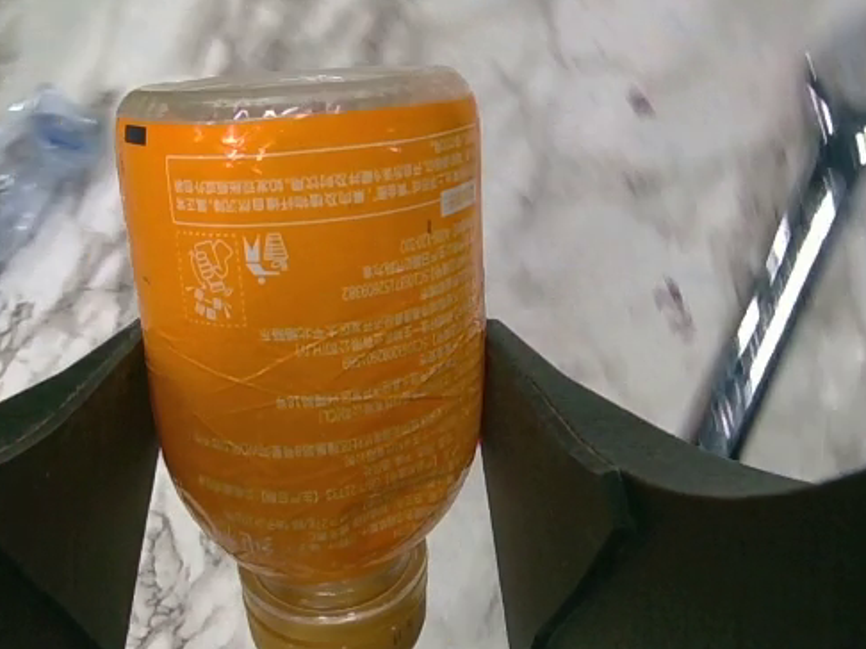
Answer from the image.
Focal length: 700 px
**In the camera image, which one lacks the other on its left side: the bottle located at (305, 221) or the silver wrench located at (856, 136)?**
the bottle

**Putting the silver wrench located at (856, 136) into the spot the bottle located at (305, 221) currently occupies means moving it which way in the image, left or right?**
left

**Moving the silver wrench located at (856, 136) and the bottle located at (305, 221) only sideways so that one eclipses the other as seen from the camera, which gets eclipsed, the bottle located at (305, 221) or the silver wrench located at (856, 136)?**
the silver wrench

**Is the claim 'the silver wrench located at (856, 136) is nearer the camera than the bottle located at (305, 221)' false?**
yes

